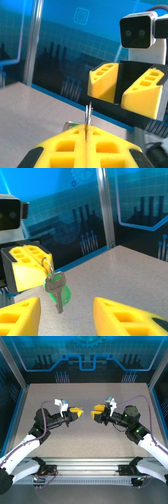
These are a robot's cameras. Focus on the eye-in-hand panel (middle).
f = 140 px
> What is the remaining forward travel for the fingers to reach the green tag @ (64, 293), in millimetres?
42 mm or so.
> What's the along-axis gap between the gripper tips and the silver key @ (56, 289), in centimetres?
Approximately 4.0 cm.
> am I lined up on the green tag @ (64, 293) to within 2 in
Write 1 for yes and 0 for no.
1
